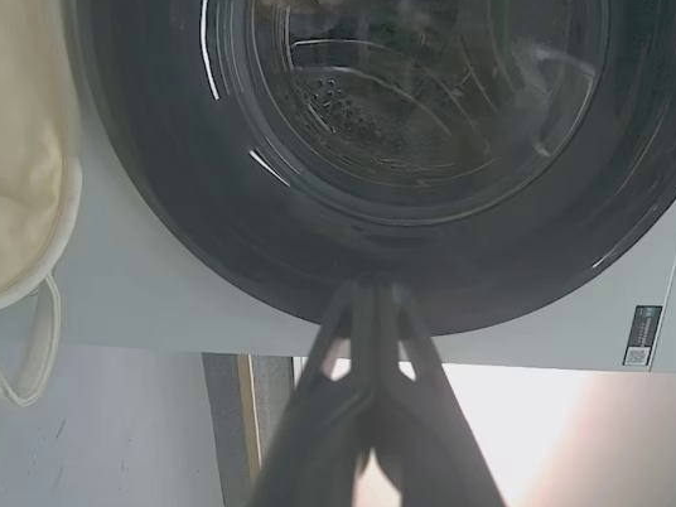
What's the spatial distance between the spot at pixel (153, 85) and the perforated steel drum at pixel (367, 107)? About 6.8 in.
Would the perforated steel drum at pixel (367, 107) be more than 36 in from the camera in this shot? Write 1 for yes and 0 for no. 0
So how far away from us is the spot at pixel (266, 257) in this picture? About 21.0 in.
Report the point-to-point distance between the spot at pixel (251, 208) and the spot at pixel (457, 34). About 8.7 in.
